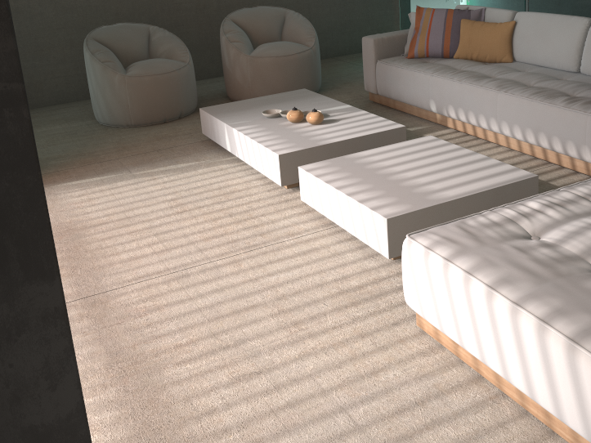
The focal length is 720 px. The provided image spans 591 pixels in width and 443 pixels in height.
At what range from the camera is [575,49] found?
4.85 meters

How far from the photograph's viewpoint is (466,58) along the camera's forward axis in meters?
5.54

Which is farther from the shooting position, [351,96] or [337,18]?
[337,18]

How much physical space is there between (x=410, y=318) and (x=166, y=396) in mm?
993

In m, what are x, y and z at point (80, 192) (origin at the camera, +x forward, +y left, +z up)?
(4.65, 1.37, 0.19)

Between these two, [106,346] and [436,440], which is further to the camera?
[106,346]

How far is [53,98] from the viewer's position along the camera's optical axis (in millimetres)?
7013

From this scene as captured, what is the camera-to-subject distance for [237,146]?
4.85 m

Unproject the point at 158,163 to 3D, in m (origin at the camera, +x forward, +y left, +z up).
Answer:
(5.06, 0.96, 0.40)

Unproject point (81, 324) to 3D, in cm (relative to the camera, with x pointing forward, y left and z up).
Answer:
(313, 90, -43)

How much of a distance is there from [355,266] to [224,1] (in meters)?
4.86

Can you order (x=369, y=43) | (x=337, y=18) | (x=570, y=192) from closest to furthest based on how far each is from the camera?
(x=570, y=192), (x=369, y=43), (x=337, y=18)

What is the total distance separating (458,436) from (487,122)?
290 centimetres

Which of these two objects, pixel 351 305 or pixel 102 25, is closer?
pixel 351 305

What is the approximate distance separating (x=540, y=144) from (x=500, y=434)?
2528 mm

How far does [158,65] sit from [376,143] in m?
2.37

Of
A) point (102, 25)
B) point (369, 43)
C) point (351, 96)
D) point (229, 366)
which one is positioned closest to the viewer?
point (229, 366)

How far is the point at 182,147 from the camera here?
5376 mm

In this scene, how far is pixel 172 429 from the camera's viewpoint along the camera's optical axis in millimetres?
2469

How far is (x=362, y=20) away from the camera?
27.0 feet

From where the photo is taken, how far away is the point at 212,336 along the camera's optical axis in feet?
9.71

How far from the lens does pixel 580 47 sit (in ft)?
15.8

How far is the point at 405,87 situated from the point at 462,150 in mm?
1668
